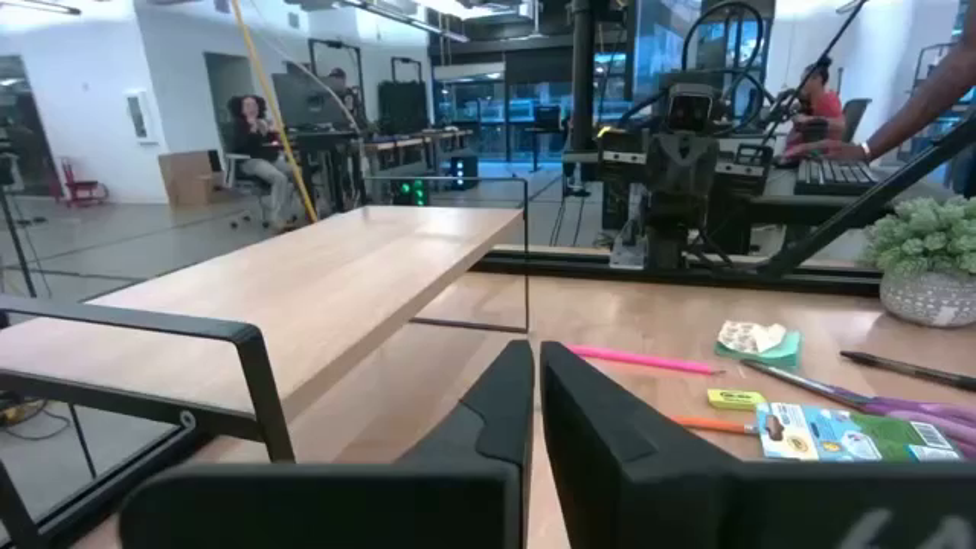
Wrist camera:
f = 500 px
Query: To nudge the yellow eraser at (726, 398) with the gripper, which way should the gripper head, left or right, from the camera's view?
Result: right
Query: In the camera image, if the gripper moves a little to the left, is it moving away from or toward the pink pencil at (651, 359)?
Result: away from
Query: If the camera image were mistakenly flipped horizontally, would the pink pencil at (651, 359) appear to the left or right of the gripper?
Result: left
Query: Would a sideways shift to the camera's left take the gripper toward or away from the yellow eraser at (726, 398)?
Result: away from
